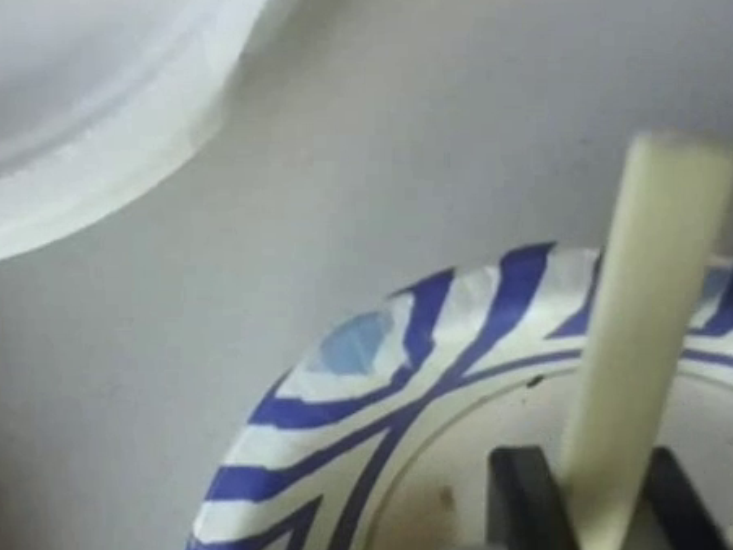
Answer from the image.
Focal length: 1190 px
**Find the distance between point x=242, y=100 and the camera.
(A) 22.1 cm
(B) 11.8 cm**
A

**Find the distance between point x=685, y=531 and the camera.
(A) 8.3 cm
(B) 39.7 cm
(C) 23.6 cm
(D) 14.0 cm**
D

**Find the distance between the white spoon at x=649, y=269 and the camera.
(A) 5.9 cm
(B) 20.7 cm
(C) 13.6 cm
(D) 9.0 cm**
C

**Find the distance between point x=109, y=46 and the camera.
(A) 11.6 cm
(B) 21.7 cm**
B

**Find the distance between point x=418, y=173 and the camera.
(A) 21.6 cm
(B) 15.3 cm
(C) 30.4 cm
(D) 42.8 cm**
A

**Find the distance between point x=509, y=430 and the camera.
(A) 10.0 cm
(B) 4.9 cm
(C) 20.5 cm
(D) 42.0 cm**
C

